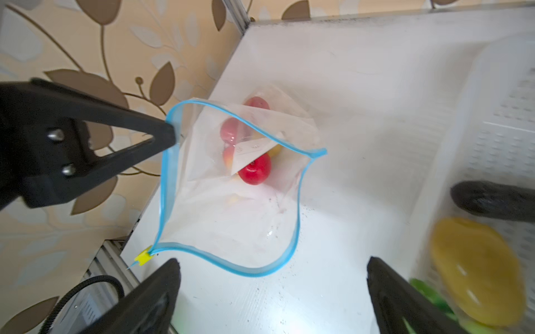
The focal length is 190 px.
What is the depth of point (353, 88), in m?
0.371
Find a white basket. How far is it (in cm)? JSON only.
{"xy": [487, 147], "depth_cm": 25.5}
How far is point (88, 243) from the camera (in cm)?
46.1
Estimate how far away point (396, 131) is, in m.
0.312
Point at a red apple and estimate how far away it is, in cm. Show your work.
Pixel: (255, 172)
Edges: (243, 181), (270, 162)
Size in pixels = sqrt((270 - 243)**2 + (181 - 162)**2) = 33 px
Physical size ~ 5.8 cm
Distance from the camera = focal length * physical size / size in pixels = 190 * 5.8 / 33 = 33.4 cm
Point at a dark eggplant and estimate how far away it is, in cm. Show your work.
Pixel: (485, 198)
Edges: (490, 217), (496, 183)
Size in pixels = sqrt((496 - 490)**2 + (217 - 183)**2) = 35 px
Physical size ~ 3.7 cm
Distance from the camera = focal length * physical size / size in pixels = 190 * 3.7 / 35 = 20.1 cm
